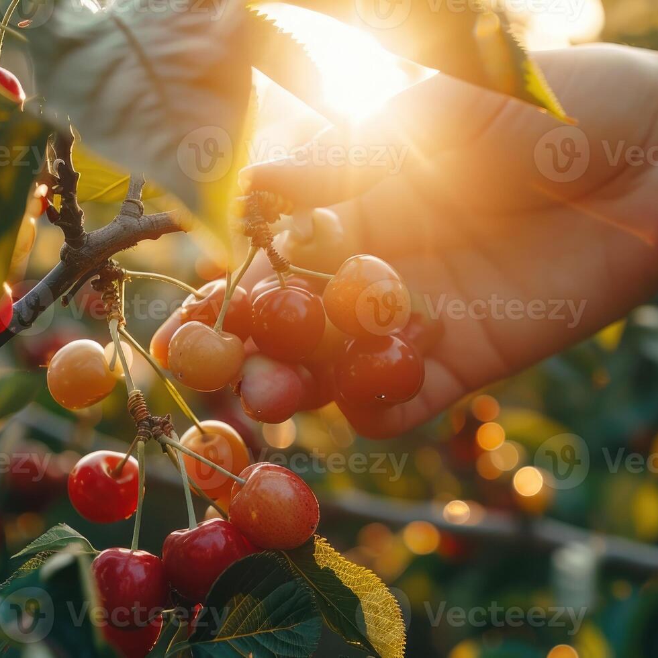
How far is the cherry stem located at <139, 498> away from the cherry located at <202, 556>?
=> 2.4 cm
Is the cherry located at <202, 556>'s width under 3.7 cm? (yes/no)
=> Yes
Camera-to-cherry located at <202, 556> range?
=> 25.7 cm
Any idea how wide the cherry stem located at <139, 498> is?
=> 0.2 cm
